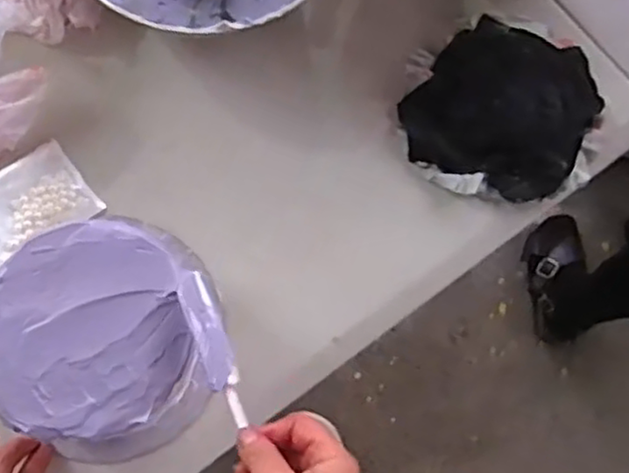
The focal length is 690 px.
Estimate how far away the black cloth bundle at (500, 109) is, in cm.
59.4
